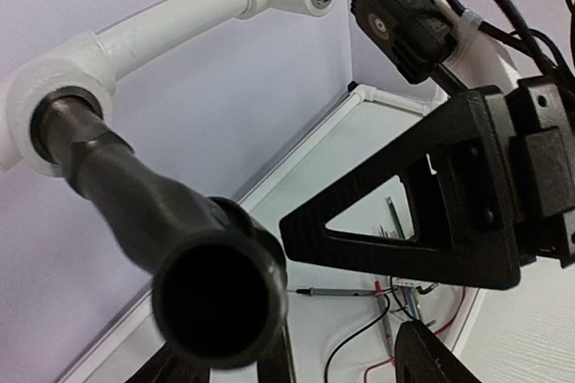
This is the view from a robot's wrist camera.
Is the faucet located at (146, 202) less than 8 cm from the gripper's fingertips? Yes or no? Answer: Yes
